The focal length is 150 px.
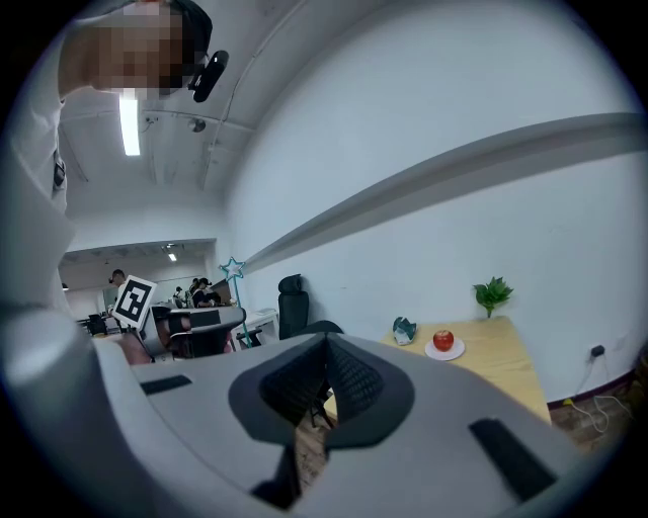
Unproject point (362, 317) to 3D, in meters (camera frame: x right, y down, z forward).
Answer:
(0.257, 0.400, 0.982)

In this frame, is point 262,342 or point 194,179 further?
point 194,179

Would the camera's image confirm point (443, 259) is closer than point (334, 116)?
Yes

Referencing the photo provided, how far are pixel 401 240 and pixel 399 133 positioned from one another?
1.775 ft

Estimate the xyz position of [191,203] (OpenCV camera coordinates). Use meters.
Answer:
(-2.655, -1.090, 2.372)

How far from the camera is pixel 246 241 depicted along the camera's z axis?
1.911 metres

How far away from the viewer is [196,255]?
464.8 centimetres

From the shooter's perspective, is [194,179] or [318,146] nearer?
[318,146]

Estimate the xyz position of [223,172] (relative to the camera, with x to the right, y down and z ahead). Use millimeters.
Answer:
(-1901, -1607, 2315)

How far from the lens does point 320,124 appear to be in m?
0.874

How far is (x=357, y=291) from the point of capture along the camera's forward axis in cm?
99.5

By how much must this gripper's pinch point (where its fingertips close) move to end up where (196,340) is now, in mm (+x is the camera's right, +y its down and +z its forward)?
(-161, 55, 44)

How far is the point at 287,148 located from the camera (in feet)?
3.803

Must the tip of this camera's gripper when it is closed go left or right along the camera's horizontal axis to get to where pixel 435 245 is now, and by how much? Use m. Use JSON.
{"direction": "right", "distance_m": 0.552}

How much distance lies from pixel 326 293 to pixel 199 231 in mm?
2814

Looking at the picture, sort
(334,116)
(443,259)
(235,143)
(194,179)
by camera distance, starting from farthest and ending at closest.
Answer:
(194,179) → (235,143) → (334,116) → (443,259)

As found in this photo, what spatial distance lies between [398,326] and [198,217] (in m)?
3.528

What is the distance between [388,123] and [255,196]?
5.086ft

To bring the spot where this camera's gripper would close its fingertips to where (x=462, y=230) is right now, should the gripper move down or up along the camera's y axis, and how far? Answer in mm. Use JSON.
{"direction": "up", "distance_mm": 185}

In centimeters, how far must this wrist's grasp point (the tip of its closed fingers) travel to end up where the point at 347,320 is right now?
106.2

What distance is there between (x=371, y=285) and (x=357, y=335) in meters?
0.401

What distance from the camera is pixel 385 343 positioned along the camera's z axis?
666 millimetres

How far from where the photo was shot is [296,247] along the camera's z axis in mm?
1404

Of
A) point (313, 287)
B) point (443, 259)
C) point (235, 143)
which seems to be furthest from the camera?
point (235, 143)

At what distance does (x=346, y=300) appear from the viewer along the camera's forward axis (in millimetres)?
1064

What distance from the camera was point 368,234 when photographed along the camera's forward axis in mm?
906

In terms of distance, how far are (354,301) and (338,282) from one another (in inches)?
7.14
